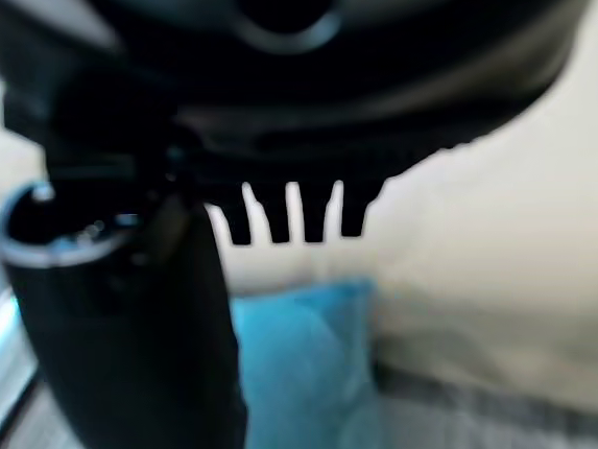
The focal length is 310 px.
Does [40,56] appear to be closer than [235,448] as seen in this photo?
Yes

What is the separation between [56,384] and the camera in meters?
0.072

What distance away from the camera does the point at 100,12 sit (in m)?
0.041

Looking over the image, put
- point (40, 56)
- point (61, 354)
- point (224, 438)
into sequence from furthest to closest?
point (224, 438), point (61, 354), point (40, 56)

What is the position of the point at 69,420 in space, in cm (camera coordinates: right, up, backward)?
(-5.7, -4.9, -7.7)

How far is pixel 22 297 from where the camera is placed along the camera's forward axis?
61 millimetres

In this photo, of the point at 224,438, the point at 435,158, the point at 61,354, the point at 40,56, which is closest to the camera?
the point at 40,56

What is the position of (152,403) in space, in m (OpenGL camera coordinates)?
(-0.036, -0.045, -0.078)

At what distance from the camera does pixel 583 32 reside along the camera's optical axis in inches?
9.07

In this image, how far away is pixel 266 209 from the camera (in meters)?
0.146

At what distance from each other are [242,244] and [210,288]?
0.080 meters

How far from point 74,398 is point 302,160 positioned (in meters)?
0.075

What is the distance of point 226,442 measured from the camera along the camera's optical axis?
10.0 cm

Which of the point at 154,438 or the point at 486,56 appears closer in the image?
the point at 486,56

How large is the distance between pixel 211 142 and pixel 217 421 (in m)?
0.083

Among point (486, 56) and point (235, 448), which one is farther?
point (235, 448)

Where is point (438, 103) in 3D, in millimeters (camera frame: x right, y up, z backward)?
(26, 22, -58)

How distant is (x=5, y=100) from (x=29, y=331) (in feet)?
0.145

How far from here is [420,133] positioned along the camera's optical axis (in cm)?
6.6

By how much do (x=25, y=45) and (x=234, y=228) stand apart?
0.113 metres

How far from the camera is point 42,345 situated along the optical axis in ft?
0.218

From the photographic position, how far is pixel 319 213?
0.153m

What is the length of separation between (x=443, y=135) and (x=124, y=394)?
0.309ft
